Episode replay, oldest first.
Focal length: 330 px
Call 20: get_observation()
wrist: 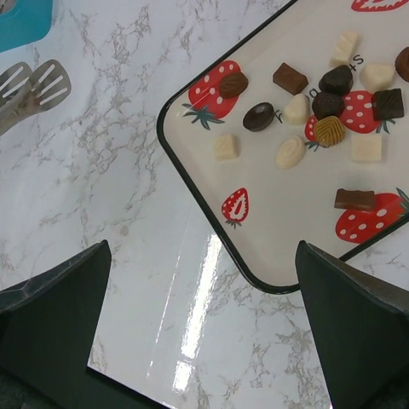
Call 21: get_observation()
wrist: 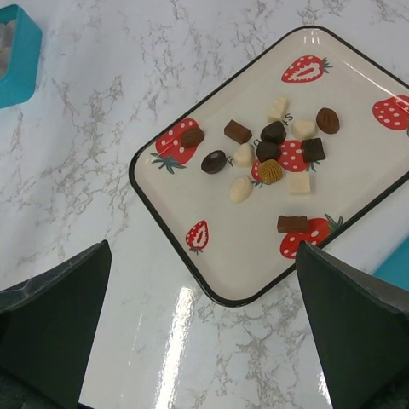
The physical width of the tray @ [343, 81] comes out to thirty-five centimetres.
